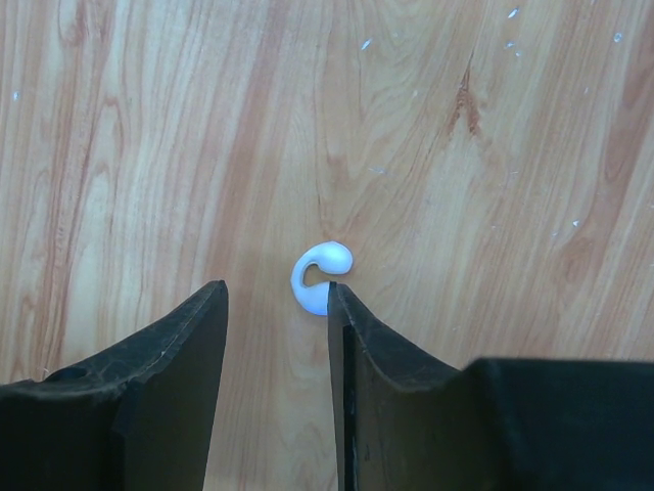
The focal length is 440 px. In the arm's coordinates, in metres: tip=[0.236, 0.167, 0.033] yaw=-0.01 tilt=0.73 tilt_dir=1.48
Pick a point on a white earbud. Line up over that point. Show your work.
White earbud: pixel (331, 256)
Where the gripper would land: (271, 279)
Error right in the image ≈ 0.024 m
Error up in the image ≈ 0.009 m
Image right, in the arm's axes = (cos(yaw), sin(yaw)) = (cos(-0.01), sin(-0.01)) = (1.000, -0.010)
Image up, in the arm's axes = (-sin(yaw), cos(yaw)) = (0.010, 1.000)
Move = error right × image right + error up × image up = 0.024 × (1.000, -0.010) + 0.009 × (0.010, 1.000) = (0.024, 0.009) m
Target = tip + move = (0.236, 0.167) + (0.024, 0.009) = (0.260, 0.176) m
Length of the move = √(0.024² + 0.009²) = 0.026 m
Lined up already (within 0.02 m)? 0.026 ≥ 0.02, so no
